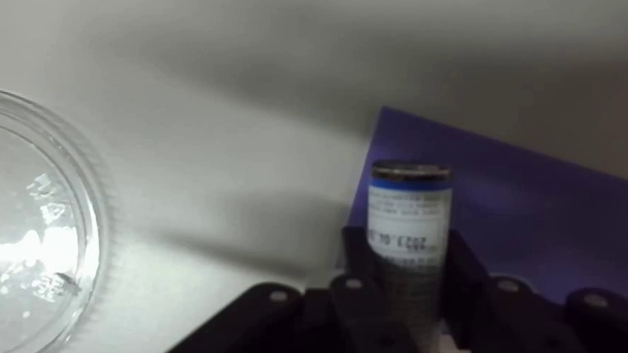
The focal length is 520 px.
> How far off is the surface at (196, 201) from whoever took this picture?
22.0 centimeters
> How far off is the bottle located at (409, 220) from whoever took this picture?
14.5 centimeters
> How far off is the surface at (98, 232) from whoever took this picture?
21.5 centimeters
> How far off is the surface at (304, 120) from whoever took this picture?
22.5 centimeters
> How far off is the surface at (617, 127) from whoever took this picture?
24.1 centimeters
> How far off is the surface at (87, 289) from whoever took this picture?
21.4 centimeters
